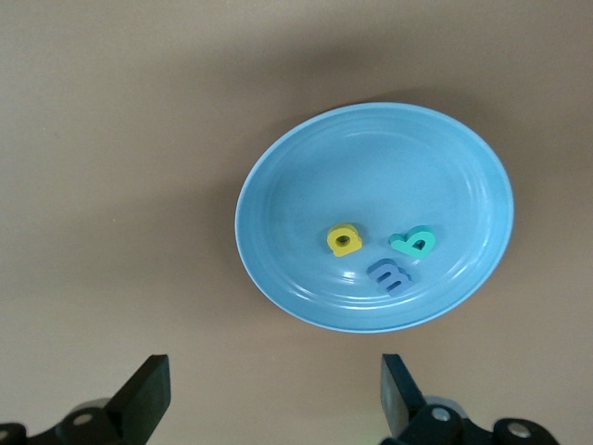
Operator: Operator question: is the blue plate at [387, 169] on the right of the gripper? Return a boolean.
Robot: True
